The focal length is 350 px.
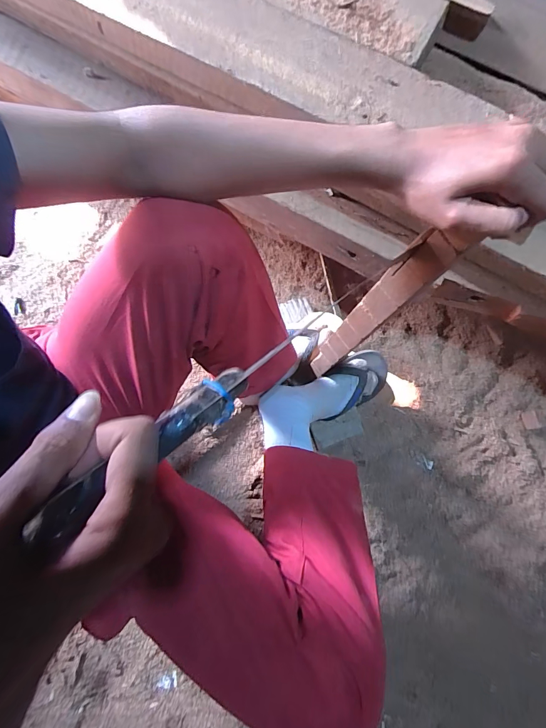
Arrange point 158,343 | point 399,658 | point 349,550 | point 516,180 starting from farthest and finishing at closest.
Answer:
point 399,658 → point 349,550 → point 158,343 → point 516,180

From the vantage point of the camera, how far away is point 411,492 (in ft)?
2.670

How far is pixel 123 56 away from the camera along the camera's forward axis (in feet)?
2.146

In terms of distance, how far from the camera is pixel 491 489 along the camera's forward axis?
2.649ft

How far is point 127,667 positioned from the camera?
0.700 meters

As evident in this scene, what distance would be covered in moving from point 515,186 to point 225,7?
56.4cm

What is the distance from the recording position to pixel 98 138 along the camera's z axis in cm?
29.6

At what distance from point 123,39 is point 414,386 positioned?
0.886 meters

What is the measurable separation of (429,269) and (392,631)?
81.8cm

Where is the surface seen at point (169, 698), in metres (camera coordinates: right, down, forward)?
(-0.202, 0.651, 0.691)

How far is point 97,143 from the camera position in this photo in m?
0.298

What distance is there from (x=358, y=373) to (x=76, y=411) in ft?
2.083

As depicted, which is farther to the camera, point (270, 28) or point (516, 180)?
point (270, 28)

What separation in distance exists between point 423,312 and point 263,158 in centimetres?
69.3

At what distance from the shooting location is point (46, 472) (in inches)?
6.30

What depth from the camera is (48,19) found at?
668 mm

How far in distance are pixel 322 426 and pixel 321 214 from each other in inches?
17.73

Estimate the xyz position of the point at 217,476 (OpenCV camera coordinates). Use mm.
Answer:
(-128, 260, 822)

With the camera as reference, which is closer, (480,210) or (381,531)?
(480,210)

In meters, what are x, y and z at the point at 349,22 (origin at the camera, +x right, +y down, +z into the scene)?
(0.134, -0.602, 0.625)

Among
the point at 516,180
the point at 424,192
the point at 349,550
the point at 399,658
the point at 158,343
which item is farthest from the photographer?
the point at 399,658

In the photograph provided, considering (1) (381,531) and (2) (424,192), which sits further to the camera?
(1) (381,531)

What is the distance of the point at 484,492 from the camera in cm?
80.7
